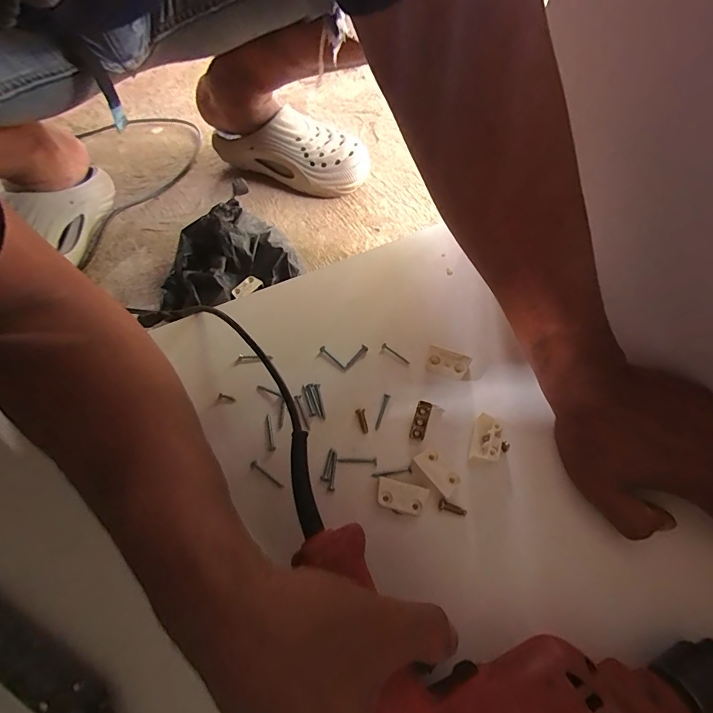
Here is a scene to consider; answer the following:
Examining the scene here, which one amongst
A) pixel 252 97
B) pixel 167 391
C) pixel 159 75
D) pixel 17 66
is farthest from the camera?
pixel 159 75

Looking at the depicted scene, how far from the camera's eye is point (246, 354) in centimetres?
35.5

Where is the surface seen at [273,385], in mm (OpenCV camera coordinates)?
(-74, 26, 339)

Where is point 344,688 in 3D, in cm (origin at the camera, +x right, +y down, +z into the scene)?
(-0.5, 14.6, 16.8)

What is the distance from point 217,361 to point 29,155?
40.2cm

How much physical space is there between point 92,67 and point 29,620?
0.509 meters

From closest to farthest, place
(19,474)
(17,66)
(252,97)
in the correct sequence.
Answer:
(19,474) < (17,66) < (252,97)

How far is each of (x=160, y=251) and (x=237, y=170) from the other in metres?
0.214

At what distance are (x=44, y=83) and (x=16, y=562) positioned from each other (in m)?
0.438

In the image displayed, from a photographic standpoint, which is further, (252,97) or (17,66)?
(252,97)

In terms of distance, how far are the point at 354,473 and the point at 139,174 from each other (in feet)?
2.337

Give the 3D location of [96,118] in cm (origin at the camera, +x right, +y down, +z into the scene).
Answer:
(-59.9, -54.9, 87.9)

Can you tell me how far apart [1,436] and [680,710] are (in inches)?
19.86

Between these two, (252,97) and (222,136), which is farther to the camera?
(222,136)

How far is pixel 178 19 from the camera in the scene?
40.4cm

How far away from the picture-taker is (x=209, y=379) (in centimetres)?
34.3

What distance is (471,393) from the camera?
0.335 metres

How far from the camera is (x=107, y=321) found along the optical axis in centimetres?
27.7

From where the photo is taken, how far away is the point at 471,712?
0.626 ft

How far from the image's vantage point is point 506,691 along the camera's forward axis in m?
0.197

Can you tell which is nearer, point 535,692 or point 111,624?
point 535,692

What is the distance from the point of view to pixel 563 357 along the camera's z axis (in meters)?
0.274

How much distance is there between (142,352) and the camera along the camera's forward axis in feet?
0.905
